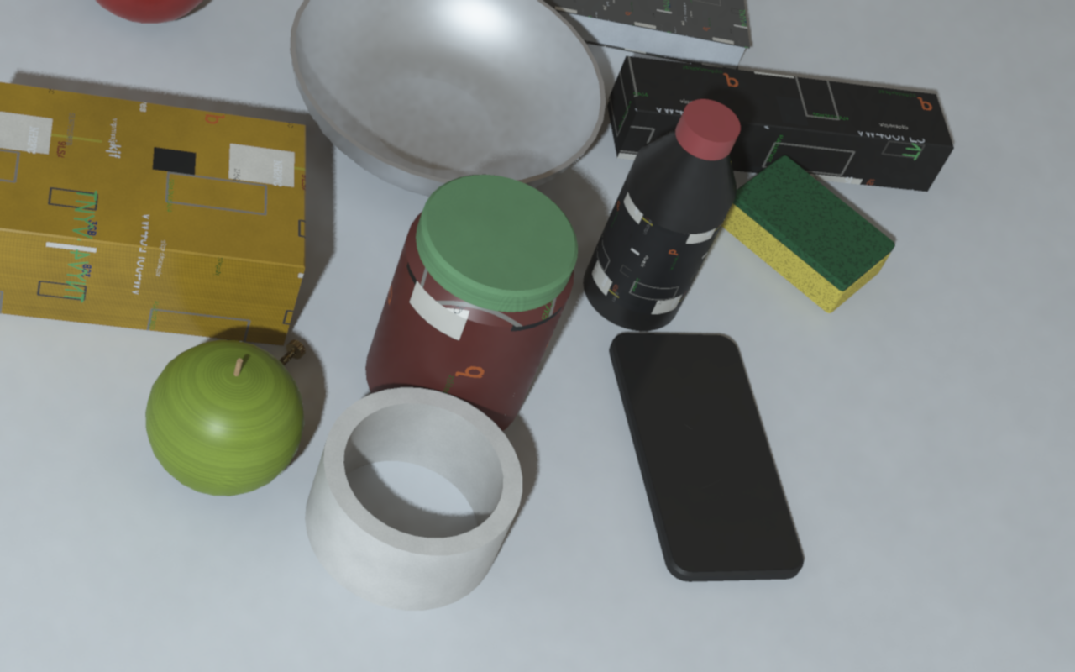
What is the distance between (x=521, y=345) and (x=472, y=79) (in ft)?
0.90

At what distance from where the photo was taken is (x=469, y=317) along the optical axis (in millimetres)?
921

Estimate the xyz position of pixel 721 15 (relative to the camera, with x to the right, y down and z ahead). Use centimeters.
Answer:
(11.4, -19.9, 124.0)

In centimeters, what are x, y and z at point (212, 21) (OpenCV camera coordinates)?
(-18.6, -18.1, 114.7)

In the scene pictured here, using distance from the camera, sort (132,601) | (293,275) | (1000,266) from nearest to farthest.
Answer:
(132,601) < (293,275) < (1000,266)

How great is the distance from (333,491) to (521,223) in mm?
154

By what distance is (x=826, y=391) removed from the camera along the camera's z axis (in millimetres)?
1094

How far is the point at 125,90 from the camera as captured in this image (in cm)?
109.4

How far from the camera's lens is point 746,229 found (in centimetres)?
113.9

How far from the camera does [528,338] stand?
0.94 metres

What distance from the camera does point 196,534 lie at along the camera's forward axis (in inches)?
36.56

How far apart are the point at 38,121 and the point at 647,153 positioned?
0.999 ft

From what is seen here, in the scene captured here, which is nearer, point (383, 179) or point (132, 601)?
point (132, 601)

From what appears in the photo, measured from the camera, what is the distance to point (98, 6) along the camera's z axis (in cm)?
112.9

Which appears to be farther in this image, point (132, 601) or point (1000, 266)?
point (1000, 266)

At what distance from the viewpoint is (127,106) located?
100.0 centimetres

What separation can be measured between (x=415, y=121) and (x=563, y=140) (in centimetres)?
8.5

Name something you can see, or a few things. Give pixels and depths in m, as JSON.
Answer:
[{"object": "bowl", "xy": [448, 87], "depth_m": 1.159}]
